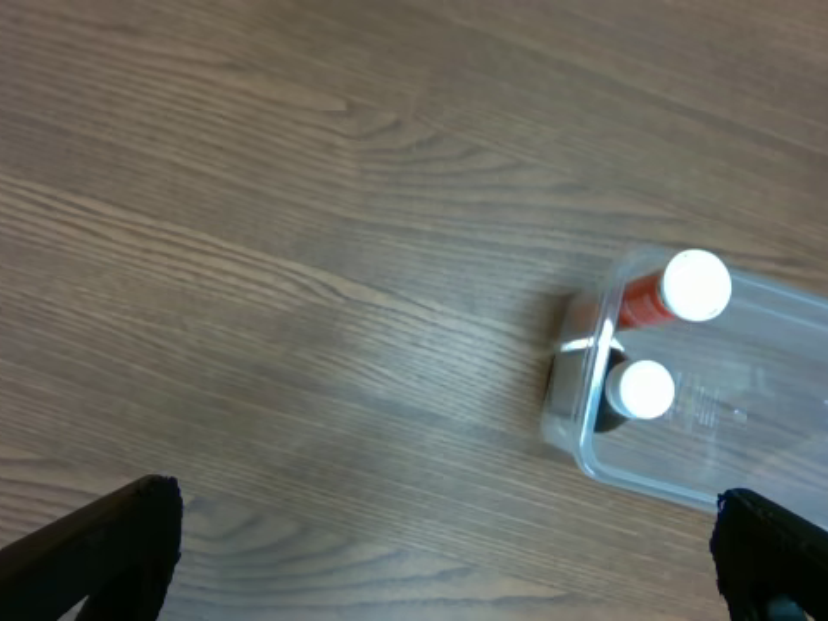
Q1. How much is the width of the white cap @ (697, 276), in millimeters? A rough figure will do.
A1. 34 millimetres.

